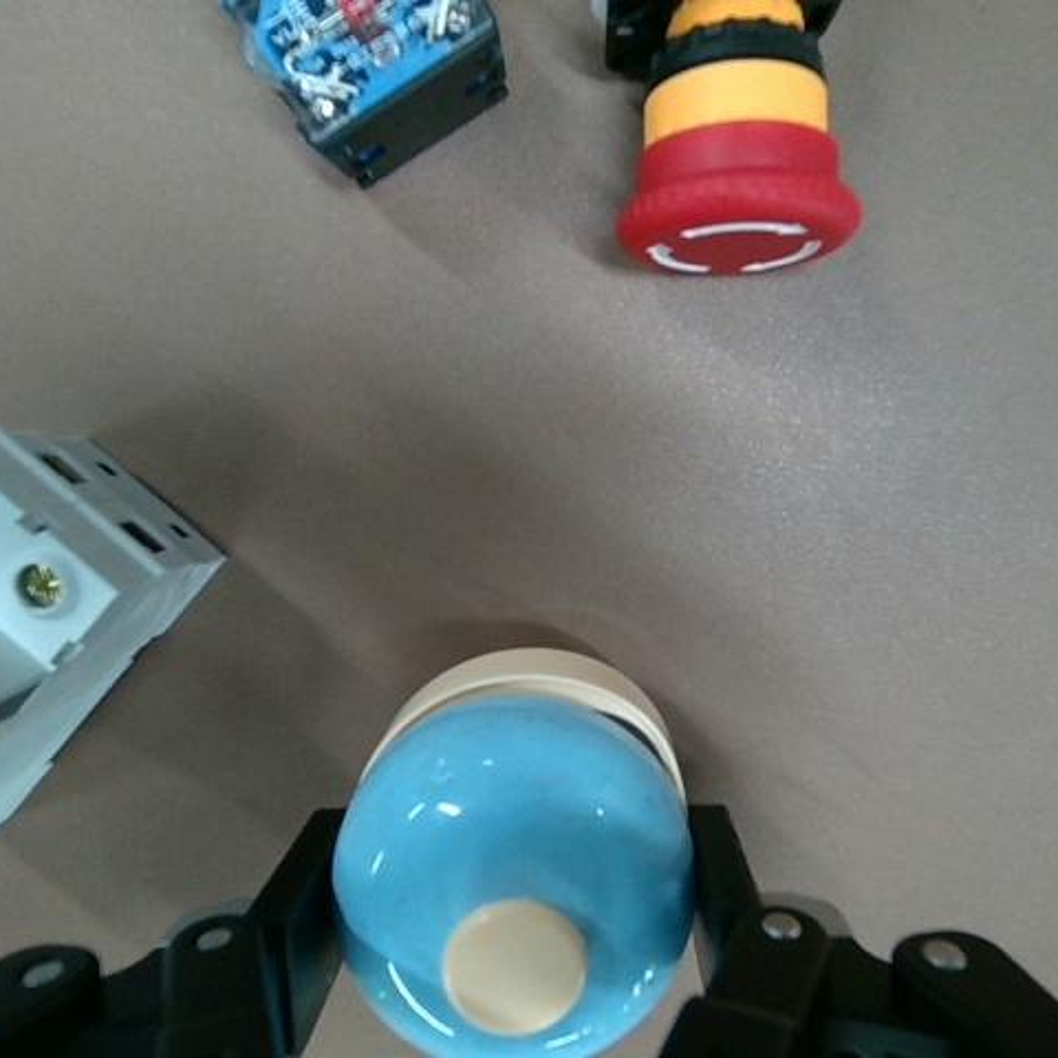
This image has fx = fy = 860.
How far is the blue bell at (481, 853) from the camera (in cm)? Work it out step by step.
Physical size ≈ 5.5 cm
Opposite edges: (333, 853), (693, 853)
Size in pixels = 693 - 333 = 360 px
Depth = focal length * physical size / size in pixels = 860 * 5.5 / 360 = 13.1 cm
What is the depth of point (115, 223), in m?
0.155
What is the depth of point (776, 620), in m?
0.164
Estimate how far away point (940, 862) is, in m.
0.170
